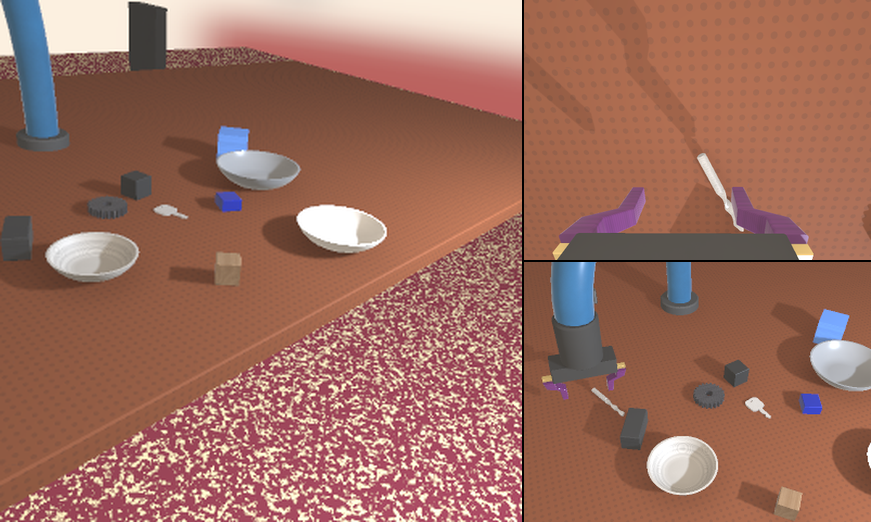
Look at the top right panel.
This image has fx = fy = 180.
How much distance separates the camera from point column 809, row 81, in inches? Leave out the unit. 5.0
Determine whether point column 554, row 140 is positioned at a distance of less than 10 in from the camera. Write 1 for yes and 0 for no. 1
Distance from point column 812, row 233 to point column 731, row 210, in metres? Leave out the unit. 0.085
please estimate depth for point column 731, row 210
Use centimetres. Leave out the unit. 15.8
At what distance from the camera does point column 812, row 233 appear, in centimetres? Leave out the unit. 16.9
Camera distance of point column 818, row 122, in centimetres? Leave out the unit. 13.6
